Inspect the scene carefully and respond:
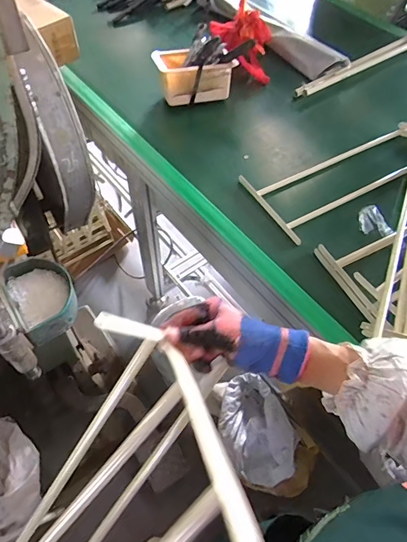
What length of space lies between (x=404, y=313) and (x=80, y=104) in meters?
1.092

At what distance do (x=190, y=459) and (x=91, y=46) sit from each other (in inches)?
85.55

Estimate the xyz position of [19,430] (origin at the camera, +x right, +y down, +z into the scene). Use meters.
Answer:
(-0.582, 0.506, 1.261)

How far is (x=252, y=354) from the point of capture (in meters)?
0.428

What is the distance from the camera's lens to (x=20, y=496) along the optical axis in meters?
1.144

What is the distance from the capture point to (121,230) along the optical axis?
7.140 ft

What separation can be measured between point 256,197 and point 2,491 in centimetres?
109.1

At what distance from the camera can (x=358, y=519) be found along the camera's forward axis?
319 mm

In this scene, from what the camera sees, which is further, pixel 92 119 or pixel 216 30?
pixel 216 30

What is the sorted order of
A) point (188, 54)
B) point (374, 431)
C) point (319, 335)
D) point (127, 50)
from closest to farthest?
point (374, 431) → point (319, 335) → point (188, 54) → point (127, 50)

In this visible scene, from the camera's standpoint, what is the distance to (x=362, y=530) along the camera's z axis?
30.4cm

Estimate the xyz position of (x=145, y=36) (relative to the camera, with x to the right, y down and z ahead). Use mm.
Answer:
(-271, -1099, 1861)

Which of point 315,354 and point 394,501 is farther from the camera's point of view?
point 315,354

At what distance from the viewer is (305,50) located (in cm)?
158.5

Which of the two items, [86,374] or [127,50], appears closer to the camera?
[86,374]

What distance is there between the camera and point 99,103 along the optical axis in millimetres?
1224

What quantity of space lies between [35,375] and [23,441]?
2.297ft

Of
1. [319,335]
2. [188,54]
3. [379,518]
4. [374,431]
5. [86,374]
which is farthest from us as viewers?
[86,374]

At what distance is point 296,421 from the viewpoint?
1385 millimetres

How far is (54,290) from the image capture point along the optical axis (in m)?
0.772

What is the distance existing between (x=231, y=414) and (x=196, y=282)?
695 millimetres

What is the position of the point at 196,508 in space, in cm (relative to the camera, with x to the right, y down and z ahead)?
(-2.3, 79.8, 133.5)

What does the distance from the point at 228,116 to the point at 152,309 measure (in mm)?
991
